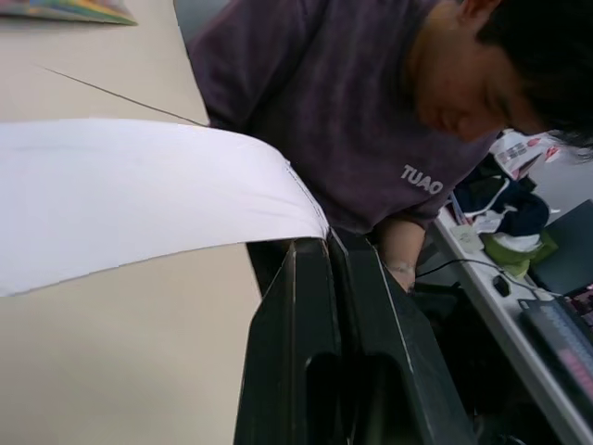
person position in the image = (372,101)
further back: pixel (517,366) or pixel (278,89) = pixel (517,366)
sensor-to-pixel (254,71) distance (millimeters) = 495
